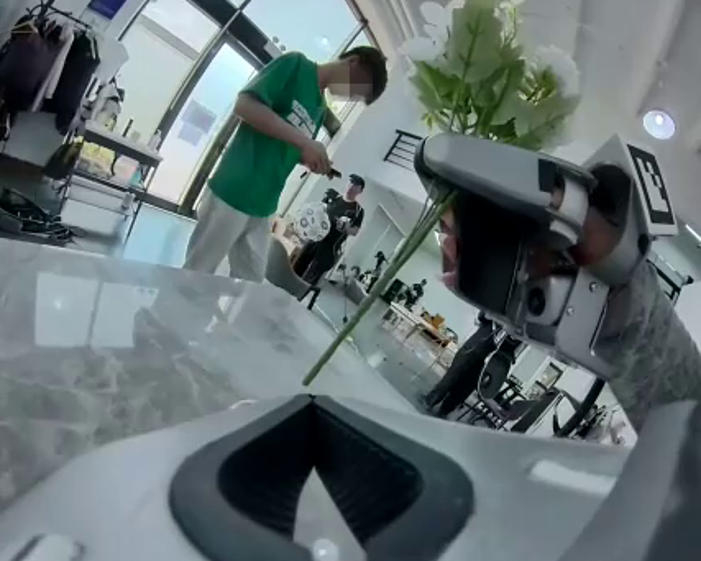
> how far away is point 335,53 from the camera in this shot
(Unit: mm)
3134 mm.
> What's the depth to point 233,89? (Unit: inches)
98.9 in.
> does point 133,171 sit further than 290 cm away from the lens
No.
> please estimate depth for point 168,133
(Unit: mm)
2232 mm.
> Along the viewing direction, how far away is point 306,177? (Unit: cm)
413.6 cm.
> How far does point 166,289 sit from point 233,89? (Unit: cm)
347.0 cm.
